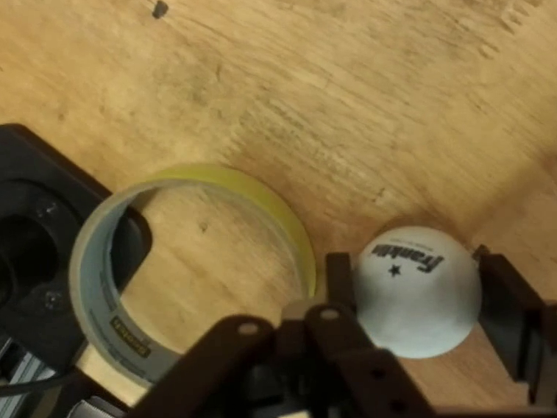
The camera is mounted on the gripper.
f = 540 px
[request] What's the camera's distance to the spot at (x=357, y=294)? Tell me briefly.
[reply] The spot at (x=357, y=294) lies at roughly 0.154 m from the camera.
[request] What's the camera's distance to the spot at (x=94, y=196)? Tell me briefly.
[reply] The spot at (x=94, y=196) lies at roughly 0.208 m from the camera.
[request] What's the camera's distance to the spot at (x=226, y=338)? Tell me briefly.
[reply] The spot at (x=226, y=338) lies at roughly 0.115 m from the camera.
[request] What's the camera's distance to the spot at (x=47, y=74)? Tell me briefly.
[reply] The spot at (x=47, y=74) lies at roughly 0.208 m from the camera.
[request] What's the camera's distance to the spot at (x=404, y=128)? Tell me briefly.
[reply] The spot at (x=404, y=128) lies at roughly 0.178 m from the camera.
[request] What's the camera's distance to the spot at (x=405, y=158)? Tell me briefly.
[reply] The spot at (x=405, y=158) lies at roughly 0.181 m from the camera.
